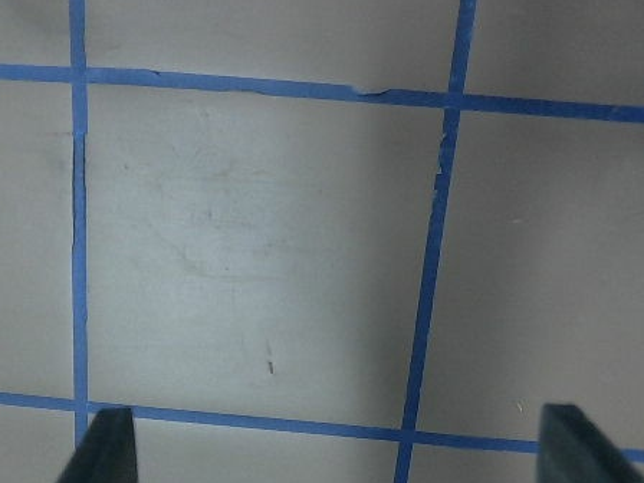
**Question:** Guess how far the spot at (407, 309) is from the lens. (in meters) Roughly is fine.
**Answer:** 0.46

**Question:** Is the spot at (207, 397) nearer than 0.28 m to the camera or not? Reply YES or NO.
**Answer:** NO

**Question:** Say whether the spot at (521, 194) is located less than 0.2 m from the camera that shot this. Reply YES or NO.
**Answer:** NO

